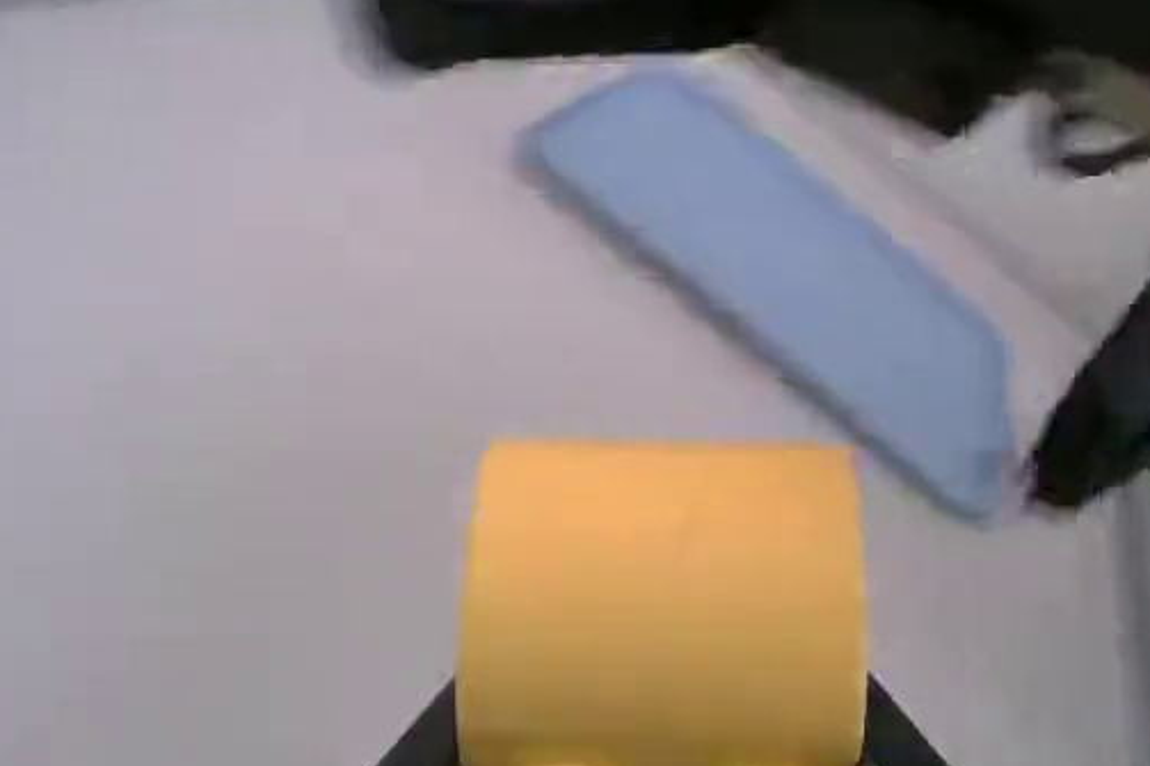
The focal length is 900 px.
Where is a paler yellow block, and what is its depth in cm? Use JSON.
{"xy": [664, 664], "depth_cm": 7.3}
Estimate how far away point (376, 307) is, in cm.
42.6
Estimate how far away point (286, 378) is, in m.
0.369
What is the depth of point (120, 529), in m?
0.291
